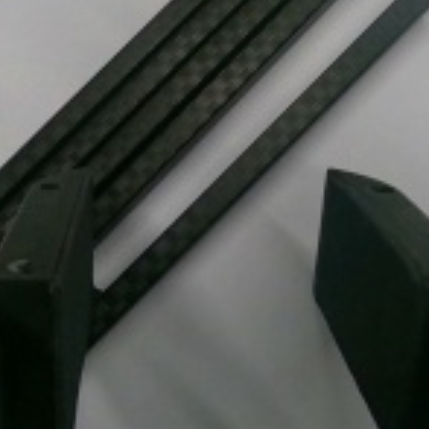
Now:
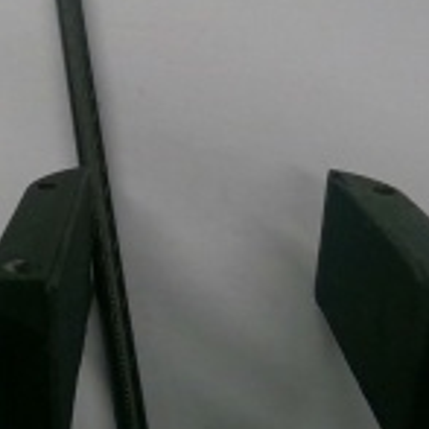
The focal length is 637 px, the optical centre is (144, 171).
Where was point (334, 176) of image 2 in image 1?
on the gripper
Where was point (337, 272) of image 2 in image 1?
on the gripper
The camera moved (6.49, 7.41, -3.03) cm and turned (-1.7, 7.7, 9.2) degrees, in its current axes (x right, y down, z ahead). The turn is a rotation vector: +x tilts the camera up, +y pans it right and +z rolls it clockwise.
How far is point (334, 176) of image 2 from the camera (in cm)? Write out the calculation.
Match in image 1: it moves with the camera, so can't triangulate
Estimated depth ≈ 9.1 cm
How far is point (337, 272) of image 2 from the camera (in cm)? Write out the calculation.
Match in image 1: it moves with the camera, so can't triangulate
Estimated depth ≈ 8.7 cm
